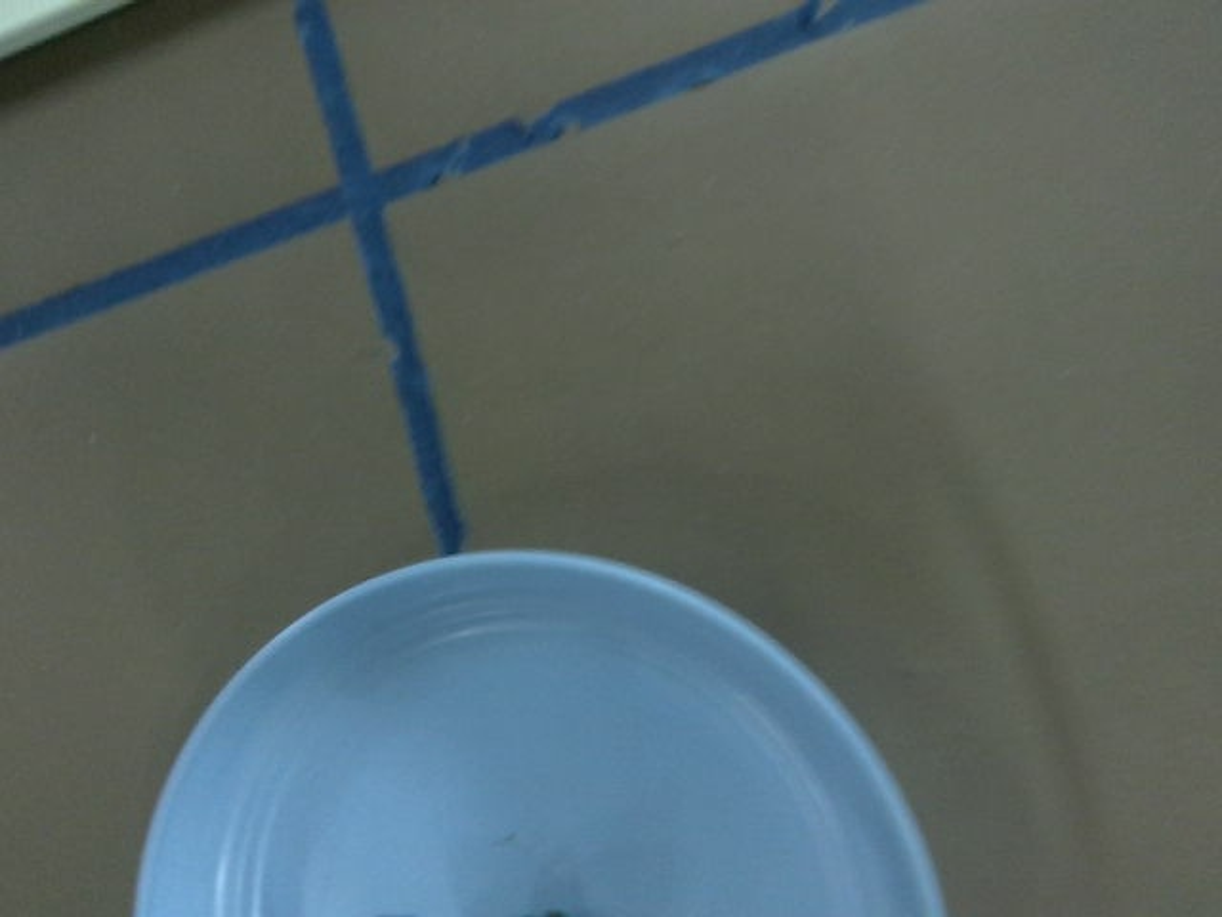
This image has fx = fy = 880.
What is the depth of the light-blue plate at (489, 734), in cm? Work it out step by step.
Physical span ≈ 16.4 cm
Edge pixels: (193, 734), (862, 734)
Apparent span = 862 − 193 = 669 px
Depth = focal length × physical span ÷ apparent span = 880 × 16.4 ÷ 669 = 21.6 cm
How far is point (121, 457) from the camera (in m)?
0.26
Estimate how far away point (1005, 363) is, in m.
0.22
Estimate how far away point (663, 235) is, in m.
0.23
